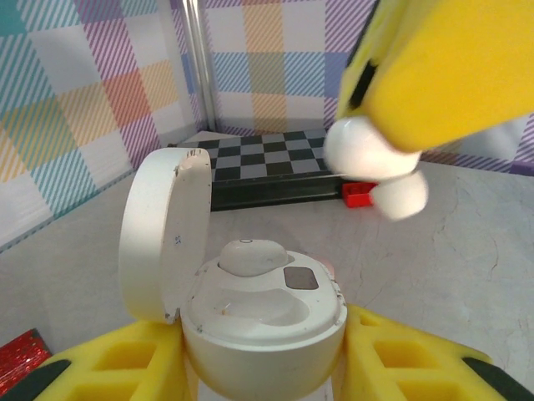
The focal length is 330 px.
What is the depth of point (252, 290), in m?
0.075
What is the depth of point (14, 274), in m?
0.416
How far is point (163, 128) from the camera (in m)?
0.715
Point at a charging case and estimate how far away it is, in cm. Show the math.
Location: (260, 309)
Edges: (129, 194), (323, 382)
Apparent size = sqrt((323 - 129)^2 + (382 - 194)^2) = 270 px
True size: about 5.5 cm
Distance = focal length * true size / apparent size = 330 * 5.5 / 270 = 6.7 cm
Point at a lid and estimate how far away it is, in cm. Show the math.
Location: (165, 275)
Edges: (153, 321), (174, 148)
Apparent size = sqrt((174 - 153)^2 + (321 - 148)^2) = 174 px
True size: about 3.6 cm
Distance = focal length * true size / apparent size = 330 * 3.6 / 174 = 6.8 cm
